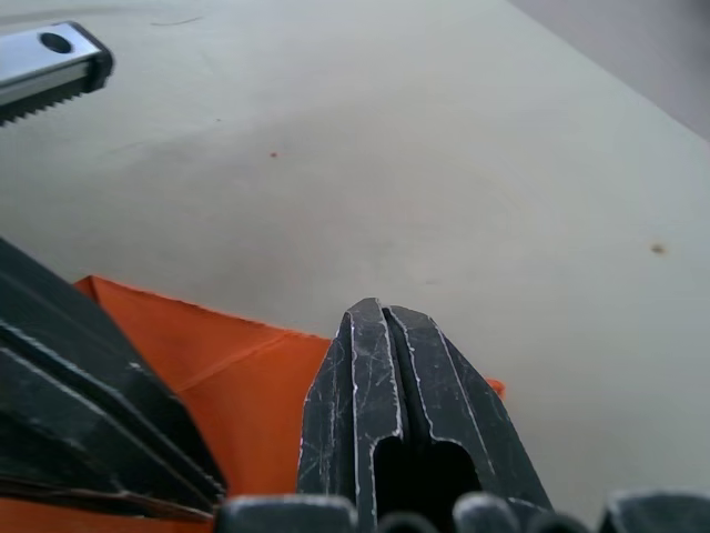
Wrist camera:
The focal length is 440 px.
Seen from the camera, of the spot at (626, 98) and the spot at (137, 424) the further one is the spot at (626, 98).
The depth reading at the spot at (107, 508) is 0.071 m.
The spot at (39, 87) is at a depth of 0.092 m.
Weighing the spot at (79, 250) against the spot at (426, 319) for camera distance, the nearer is the spot at (426, 319).
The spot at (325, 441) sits 0.059 m from the camera.
